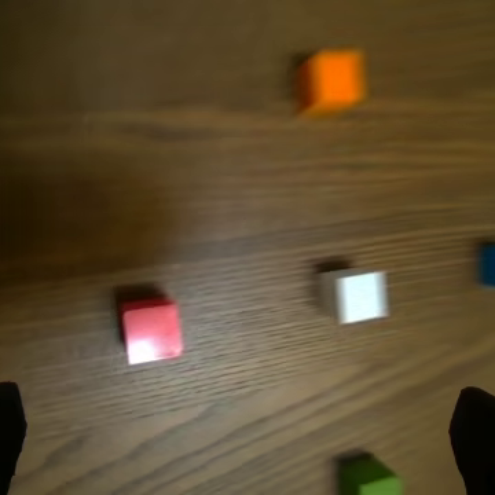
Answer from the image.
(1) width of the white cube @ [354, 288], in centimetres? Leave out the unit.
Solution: 3.6
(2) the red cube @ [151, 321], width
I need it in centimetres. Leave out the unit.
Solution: 2.6
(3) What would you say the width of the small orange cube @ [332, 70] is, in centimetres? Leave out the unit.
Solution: 3.4
